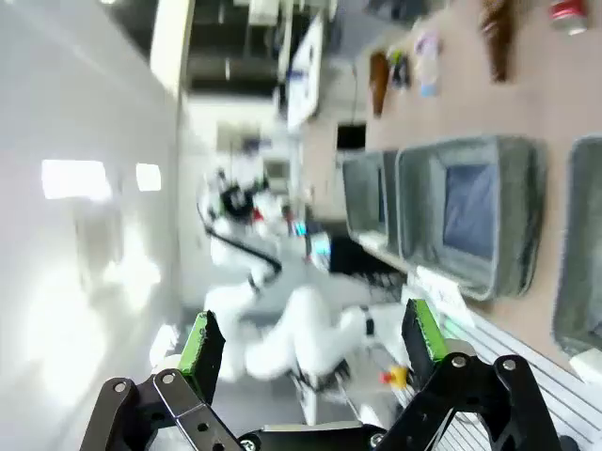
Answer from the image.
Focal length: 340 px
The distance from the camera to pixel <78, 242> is 2.3 m.
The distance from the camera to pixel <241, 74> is 5.6 m.
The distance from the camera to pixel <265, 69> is 5.6 m.
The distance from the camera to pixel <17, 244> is 1.5 m.
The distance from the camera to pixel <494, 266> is 0.4 m.
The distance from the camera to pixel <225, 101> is 5.7 m.
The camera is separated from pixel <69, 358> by 2.0 m.
